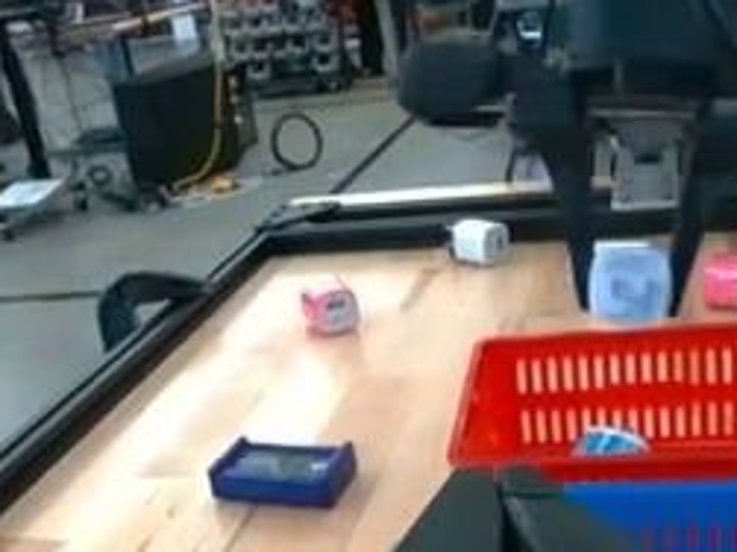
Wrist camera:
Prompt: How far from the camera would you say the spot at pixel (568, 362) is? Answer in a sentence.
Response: The spot at pixel (568, 362) sits 43.3 cm from the camera.

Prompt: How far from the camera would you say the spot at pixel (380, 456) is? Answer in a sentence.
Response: The spot at pixel (380, 456) sits 47.0 cm from the camera.

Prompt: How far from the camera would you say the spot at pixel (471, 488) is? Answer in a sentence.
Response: The spot at pixel (471, 488) sits 9.6 cm from the camera.

